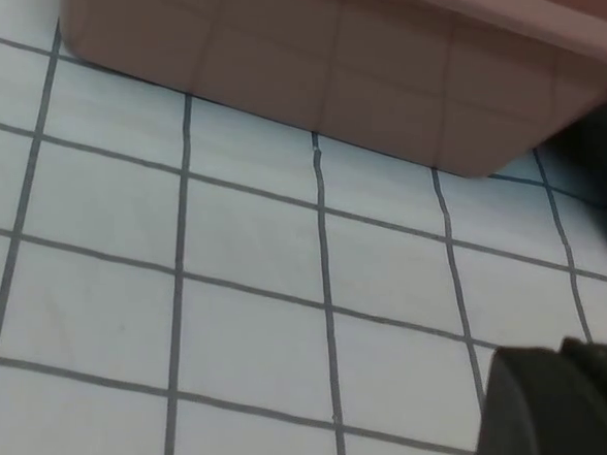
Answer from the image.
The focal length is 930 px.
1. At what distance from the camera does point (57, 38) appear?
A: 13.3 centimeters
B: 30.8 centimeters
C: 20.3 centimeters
B
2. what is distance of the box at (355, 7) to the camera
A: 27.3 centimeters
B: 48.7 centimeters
A
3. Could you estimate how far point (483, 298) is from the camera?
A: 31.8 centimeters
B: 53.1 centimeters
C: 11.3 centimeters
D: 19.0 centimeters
A
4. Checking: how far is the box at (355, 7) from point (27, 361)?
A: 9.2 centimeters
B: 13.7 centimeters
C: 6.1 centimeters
B
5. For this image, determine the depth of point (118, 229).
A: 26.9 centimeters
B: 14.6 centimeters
A
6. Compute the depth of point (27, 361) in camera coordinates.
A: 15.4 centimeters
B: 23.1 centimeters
B
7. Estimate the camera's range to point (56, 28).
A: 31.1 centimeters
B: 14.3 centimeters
A
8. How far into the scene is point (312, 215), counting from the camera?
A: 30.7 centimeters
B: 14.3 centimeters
A
